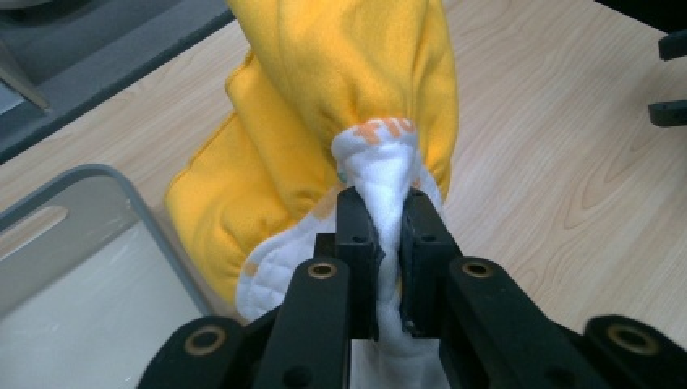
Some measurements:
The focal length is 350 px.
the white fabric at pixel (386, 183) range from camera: 3.7 inches
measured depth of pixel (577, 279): 11.6 inches
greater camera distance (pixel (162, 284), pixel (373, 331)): pixel (162, 284)
